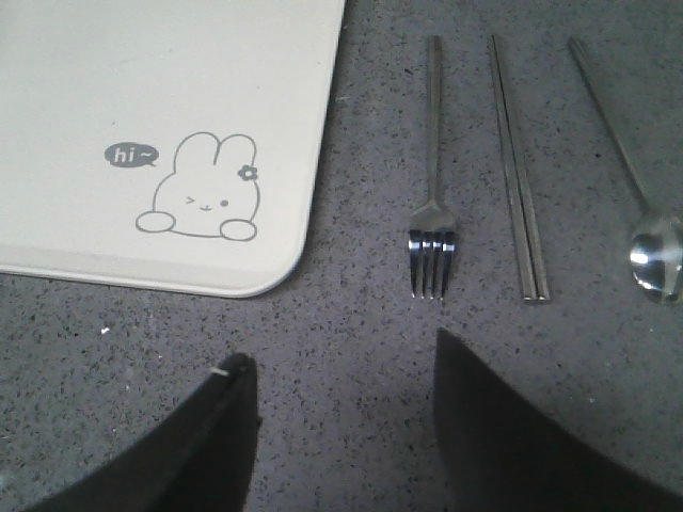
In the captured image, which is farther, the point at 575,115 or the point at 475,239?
the point at 575,115

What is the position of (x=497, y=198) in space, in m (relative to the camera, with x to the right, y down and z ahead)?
(0.090, -0.025, 0.297)

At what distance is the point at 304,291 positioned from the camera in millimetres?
277

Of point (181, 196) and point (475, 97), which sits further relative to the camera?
point (475, 97)

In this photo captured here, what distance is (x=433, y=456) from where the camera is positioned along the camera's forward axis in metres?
0.240

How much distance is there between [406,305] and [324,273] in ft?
0.151

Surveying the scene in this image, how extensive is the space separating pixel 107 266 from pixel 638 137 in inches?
12.26

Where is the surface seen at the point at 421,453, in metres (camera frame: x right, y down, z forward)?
(0.038, 0.096, 0.241)

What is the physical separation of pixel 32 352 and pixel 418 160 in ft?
0.757

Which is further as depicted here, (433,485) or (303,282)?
(303,282)

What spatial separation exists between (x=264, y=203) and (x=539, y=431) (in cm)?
23.7

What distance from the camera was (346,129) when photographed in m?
0.322

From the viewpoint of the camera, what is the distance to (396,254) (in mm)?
285

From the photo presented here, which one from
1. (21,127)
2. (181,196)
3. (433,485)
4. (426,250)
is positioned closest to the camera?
(433,485)

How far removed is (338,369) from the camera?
0.848 ft

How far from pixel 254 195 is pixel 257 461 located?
0.461 ft

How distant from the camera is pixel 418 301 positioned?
0.272 metres

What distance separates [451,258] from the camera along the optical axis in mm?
274

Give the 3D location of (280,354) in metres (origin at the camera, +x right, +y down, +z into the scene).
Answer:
(-0.029, 0.055, 0.262)

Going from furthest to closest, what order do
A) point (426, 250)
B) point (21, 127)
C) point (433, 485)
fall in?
point (21, 127) > point (426, 250) > point (433, 485)

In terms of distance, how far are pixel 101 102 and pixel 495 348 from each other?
0.275 metres

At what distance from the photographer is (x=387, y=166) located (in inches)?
12.15

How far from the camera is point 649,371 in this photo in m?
0.253
